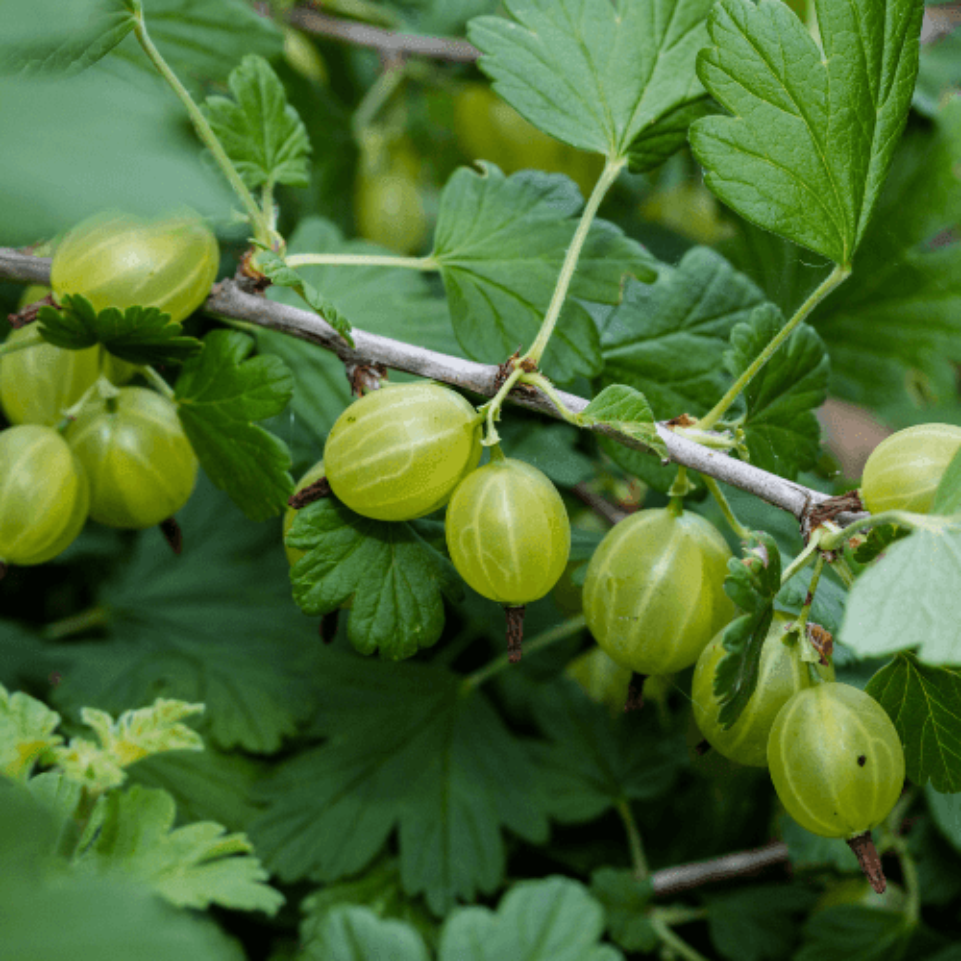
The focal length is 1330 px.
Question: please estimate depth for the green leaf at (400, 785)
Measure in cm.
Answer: 24.9

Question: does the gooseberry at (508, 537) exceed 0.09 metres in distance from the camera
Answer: Yes.

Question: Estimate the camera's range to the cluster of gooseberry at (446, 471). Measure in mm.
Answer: 174

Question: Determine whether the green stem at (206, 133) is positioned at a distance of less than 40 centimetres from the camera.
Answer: Yes.

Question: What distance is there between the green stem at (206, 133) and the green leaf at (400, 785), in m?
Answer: 0.126

